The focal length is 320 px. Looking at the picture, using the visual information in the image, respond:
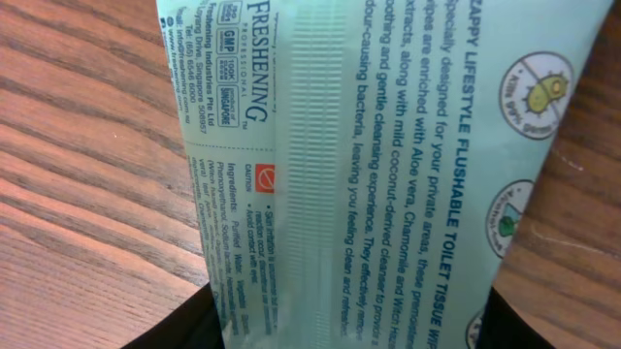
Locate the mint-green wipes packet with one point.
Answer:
(388, 166)

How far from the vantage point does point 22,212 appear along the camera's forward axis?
3.92 inches

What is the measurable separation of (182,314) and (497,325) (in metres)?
0.06

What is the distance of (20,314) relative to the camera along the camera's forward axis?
0.388 feet

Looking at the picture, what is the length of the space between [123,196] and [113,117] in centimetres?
2.4

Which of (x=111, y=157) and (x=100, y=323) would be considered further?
(x=100, y=323)

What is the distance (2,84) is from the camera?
84 mm

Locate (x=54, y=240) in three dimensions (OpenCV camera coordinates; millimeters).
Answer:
(-85, 22, 103)

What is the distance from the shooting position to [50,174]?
0.305 feet

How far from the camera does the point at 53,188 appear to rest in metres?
0.10

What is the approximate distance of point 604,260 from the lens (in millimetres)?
89

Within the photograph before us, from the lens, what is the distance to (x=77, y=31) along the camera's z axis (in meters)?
0.08

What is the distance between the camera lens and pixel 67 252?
104 mm

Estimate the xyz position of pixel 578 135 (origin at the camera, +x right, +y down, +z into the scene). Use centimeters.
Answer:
(6.5, -1.0, 7.6)

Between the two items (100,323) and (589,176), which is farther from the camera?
(100,323)

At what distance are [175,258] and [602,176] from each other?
4.84 inches

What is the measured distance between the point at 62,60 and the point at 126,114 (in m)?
0.02
